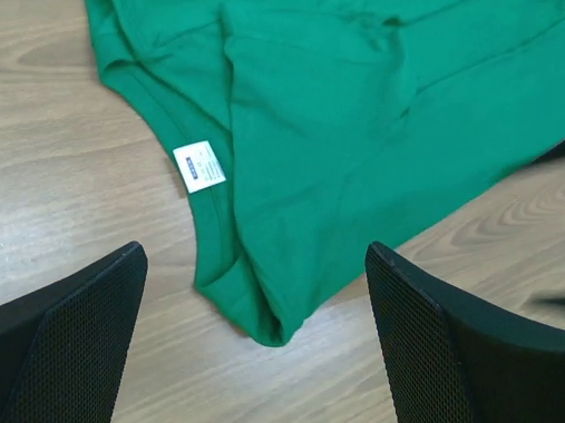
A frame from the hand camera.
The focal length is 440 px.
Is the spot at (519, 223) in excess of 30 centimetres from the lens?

yes

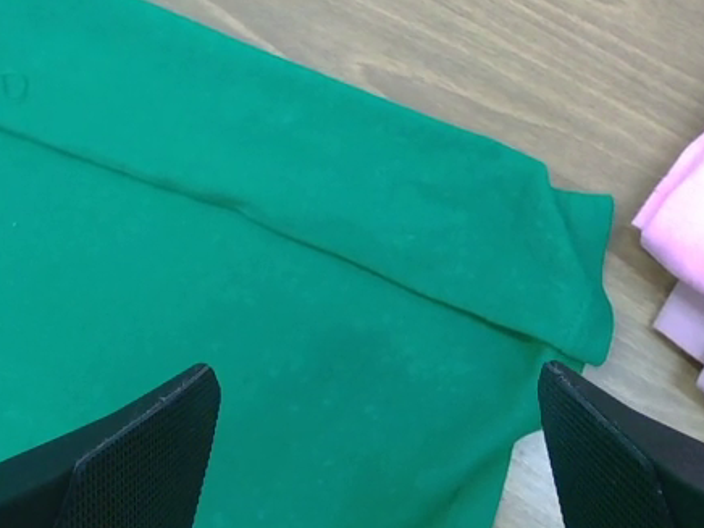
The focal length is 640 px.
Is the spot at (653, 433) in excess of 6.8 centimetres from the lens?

yes

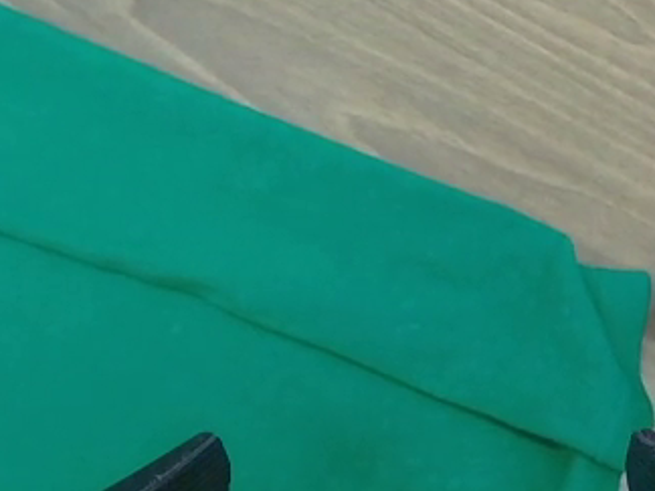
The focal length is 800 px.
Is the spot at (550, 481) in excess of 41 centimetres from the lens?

no

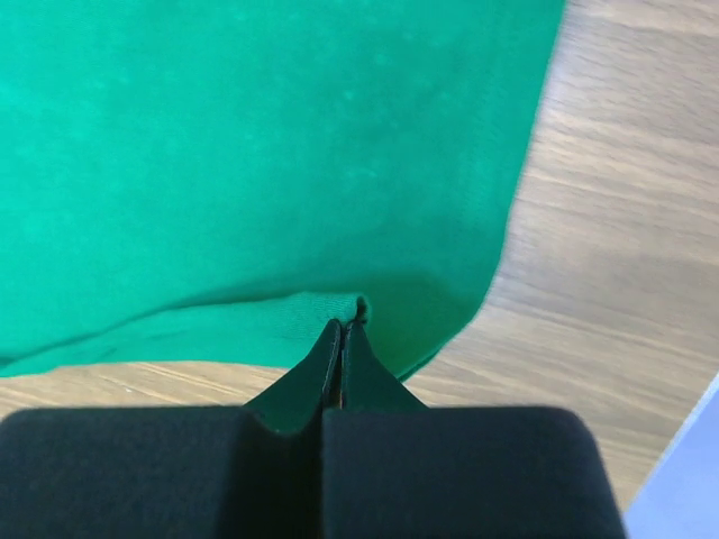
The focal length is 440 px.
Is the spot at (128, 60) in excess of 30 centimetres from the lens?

no

